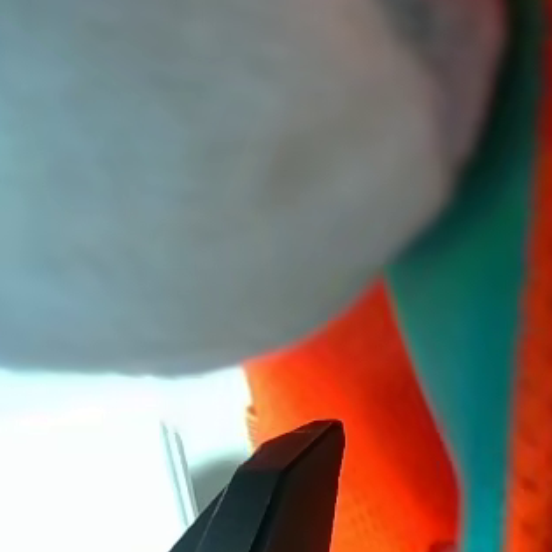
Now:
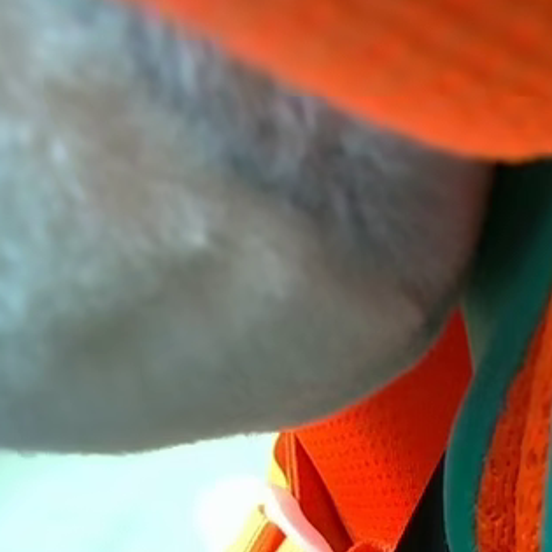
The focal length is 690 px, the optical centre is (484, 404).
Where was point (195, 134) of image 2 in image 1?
out of view
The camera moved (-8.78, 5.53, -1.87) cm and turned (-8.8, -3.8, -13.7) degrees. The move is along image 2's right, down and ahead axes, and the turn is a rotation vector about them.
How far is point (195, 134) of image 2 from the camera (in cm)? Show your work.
Match in image 1: out of view, so can't triangulate
Depth by eye ≈ 5.5 cm
